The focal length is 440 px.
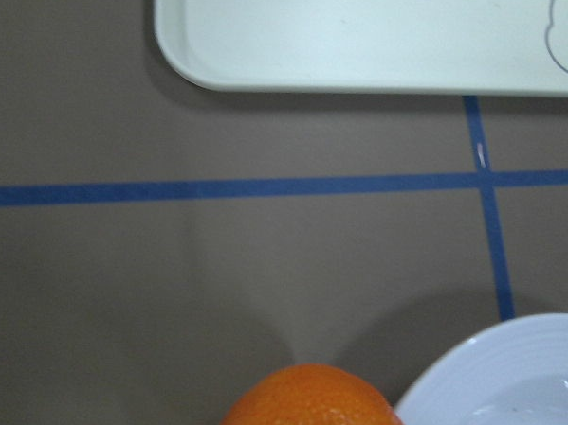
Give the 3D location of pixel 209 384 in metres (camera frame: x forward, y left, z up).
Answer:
(0.201, 0.034, -0.079)

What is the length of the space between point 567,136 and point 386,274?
0.152m

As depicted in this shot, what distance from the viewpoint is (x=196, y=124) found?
0.739ft

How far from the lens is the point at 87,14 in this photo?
22.5cm

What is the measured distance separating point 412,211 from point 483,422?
109 mm

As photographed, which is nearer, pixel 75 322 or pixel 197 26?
pixel 75 322

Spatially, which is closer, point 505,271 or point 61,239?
point 61,239

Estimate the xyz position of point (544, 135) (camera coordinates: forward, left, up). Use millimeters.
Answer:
(271, -159, 47)

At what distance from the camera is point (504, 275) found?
246 millimetres

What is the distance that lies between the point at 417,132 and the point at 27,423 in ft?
0.780

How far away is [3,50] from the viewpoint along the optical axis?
0.213 metres

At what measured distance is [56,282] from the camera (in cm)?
19.6

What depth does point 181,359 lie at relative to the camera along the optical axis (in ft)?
0.657

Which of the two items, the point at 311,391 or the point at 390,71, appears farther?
the point at 390,71

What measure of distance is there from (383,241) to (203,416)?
12.3cm

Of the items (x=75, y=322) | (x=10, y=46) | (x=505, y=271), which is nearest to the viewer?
(x=75, y=322)

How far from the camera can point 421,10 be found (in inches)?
10.41

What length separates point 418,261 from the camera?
9.30 inches

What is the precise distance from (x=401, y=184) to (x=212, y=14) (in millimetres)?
136

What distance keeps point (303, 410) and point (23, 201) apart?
155 mm

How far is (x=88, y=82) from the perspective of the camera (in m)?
0.218

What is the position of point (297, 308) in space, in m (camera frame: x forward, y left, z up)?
(0.216, -0.007, -0.047)

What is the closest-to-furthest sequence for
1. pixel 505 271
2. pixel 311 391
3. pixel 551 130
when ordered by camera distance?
1. pixel 311 391
2. pixel 505 271
3. pixel 551 130
